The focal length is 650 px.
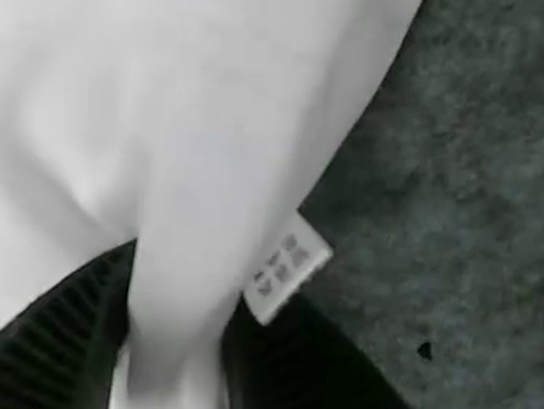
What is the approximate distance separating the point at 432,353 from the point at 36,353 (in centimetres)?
7.3

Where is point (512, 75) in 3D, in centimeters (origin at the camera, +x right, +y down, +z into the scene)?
(3.6, -1.9, 10.0)

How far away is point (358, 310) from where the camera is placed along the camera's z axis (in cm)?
12.3

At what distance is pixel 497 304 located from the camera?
122mm

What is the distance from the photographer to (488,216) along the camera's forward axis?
0.370ft

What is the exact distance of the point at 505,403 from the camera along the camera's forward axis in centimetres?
13.5

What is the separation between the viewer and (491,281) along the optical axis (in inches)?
4.71

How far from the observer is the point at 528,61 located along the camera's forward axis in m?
0.10

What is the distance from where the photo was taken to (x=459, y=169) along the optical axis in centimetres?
10.8

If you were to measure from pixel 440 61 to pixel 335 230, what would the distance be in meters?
0.03

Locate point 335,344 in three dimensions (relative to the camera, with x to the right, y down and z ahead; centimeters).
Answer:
(1.0, 2.1, 10.3)

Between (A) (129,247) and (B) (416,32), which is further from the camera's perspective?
(A) (129,247)

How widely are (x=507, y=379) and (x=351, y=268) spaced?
4.0 cm

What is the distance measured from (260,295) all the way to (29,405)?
0.04m

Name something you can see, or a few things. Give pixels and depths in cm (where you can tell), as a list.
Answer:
- white shirt (51, 49)
- grey worktop (540, 122): 10.4 cm

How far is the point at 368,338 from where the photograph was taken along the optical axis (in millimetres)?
127
